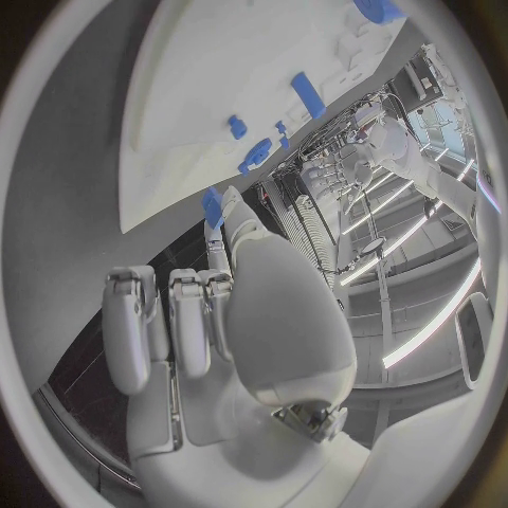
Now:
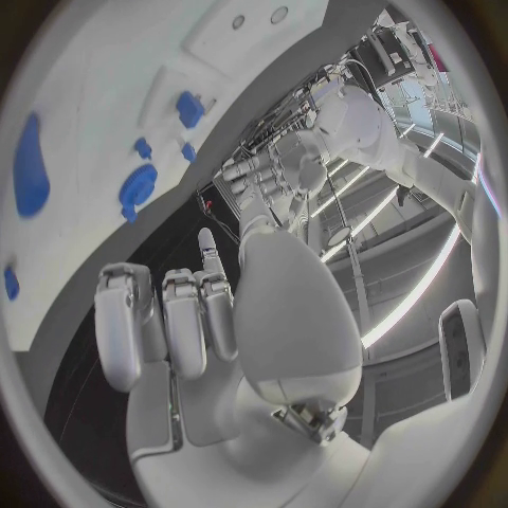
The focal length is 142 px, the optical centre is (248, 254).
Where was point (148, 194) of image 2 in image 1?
[263, 157]
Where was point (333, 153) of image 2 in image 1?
[377, 162]
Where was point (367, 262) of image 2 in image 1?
[395, 288]
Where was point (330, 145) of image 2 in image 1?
[375, 156]
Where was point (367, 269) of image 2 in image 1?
[394, 295]
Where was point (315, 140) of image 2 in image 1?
[365, 151]
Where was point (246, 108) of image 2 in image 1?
[314, 121]
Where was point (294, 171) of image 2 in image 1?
[351, 171]
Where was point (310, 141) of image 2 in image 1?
[362, 151]
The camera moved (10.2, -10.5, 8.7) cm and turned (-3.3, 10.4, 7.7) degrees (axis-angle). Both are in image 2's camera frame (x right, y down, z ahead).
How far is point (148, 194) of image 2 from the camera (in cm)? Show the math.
In image 1: (263, 157)
Lens distortion: too large to triangulate
Depth ≈ 16.6 cm
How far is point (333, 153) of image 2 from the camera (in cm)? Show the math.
In image 1: (377, 162)
Lens distortion: too large to triangulate
Depth ≈ 19.4 cm
